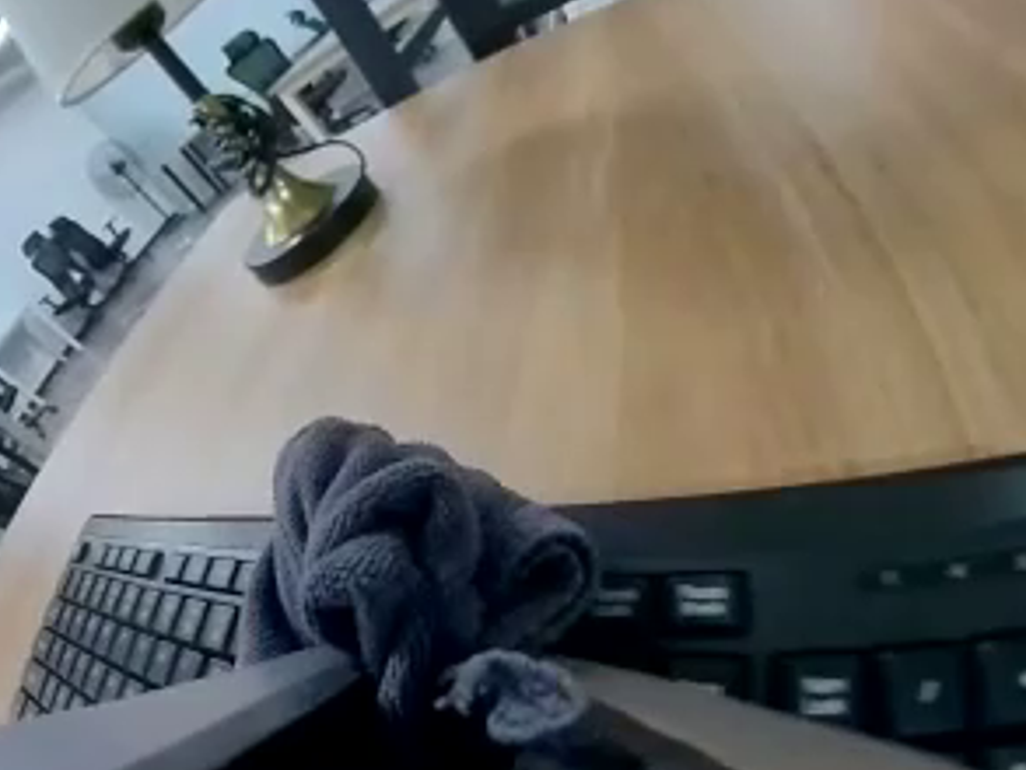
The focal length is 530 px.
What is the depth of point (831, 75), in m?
0.21
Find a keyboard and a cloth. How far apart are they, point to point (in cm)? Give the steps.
Keyboard: pixel (908, 614), depth ≈ 7.6 cm
Cloth: pixel (400, 558), depth ≈ 8.1 cm
Gap across the image ≈ 9.5 cm
Depth gap = 8.1 − 7.6 = 0.5 cm
Distance = √(gap across the image² + depth gap²) = √(9.5² + 0.5²) = 9.5 cm
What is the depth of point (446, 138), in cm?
41.5
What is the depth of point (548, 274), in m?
0.23
